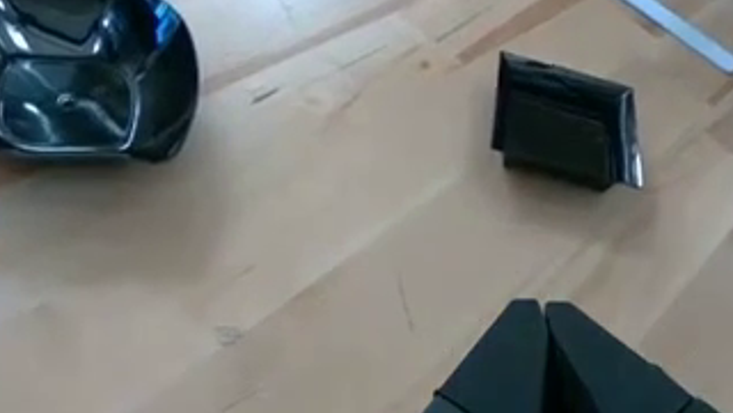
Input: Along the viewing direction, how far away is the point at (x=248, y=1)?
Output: 13.1 in
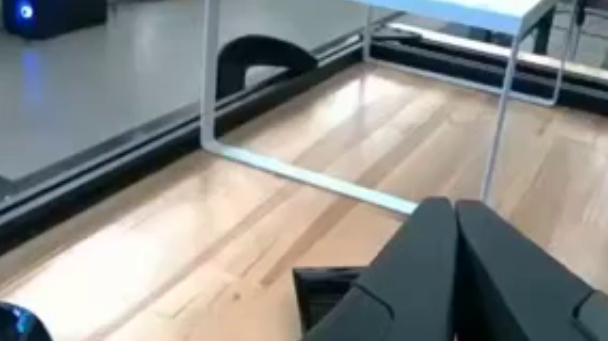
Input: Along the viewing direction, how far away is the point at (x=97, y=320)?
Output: 14.7 in
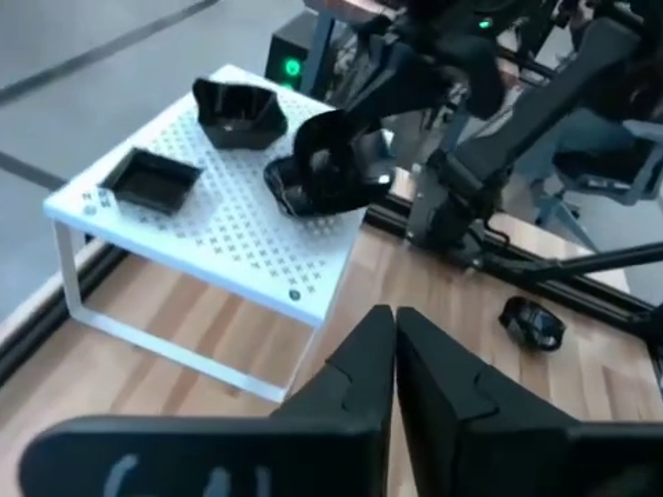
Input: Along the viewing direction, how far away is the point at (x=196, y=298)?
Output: 20.1 in
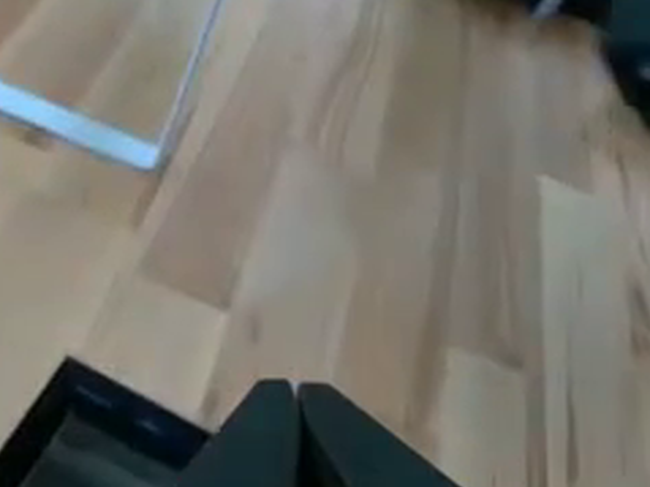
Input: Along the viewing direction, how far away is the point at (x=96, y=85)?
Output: 15.4 in
